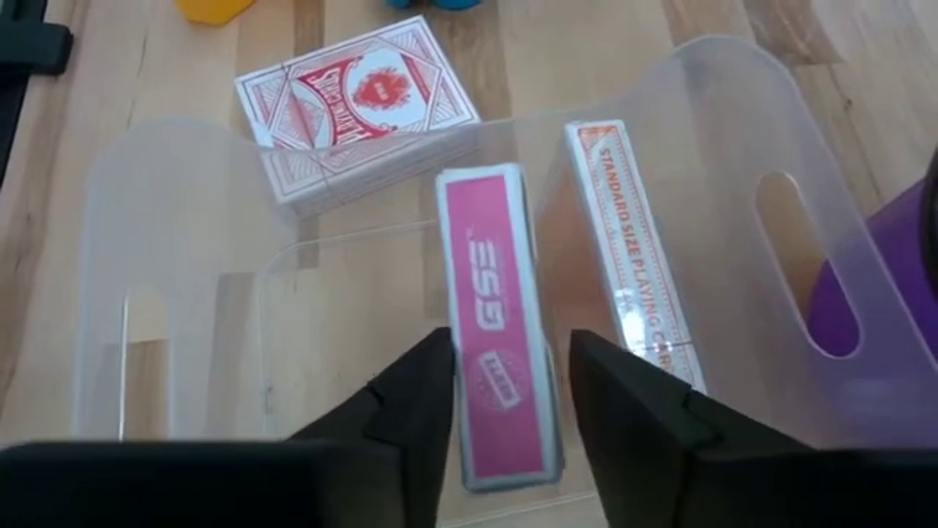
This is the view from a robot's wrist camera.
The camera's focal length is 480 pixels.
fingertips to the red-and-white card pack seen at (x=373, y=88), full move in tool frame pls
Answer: Left: 5 cm; up: 6 cm; forward: 12 cm.
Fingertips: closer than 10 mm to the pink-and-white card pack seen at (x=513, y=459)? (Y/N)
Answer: N.
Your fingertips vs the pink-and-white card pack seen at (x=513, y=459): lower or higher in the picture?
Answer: Higher.
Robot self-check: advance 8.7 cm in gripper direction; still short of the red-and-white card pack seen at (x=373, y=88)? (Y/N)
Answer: Y.
